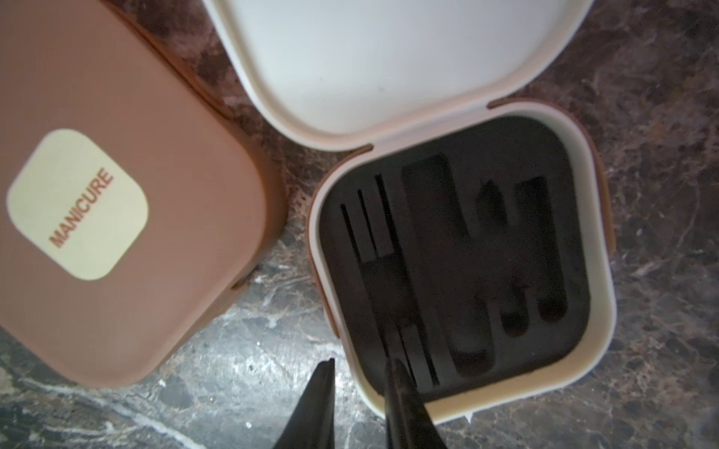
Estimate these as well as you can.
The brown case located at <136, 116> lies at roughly 78 millimetres from the camera.
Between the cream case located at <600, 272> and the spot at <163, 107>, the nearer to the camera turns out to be the spot at <163, 107>.
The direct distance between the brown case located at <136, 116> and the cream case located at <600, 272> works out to 172 millimetres.
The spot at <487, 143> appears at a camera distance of 94 millimetres.
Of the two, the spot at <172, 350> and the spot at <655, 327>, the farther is the spot at <655, 327>.
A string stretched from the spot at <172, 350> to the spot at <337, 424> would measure 84 millimetres.
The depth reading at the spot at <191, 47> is 96 millimetres.
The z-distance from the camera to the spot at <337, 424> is 126 millimetres.
